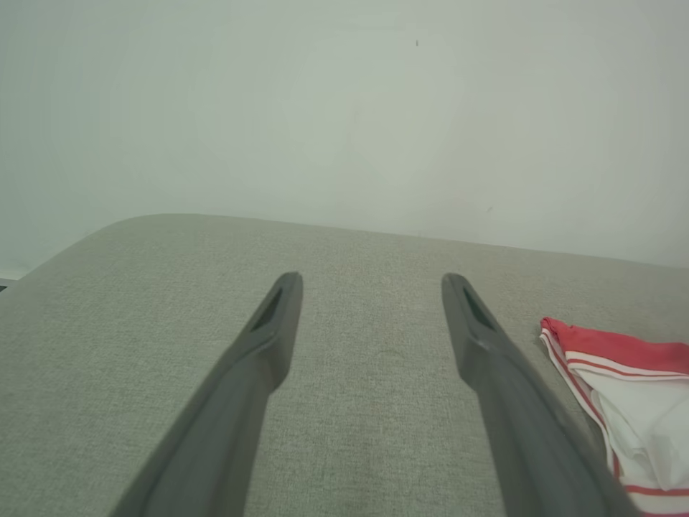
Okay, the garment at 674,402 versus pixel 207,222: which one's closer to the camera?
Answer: The garment at 674,402.
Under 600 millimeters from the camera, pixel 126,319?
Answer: Yep.
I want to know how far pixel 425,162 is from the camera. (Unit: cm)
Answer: 62.3 centimeters.
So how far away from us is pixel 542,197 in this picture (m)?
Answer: 0.635 meters.
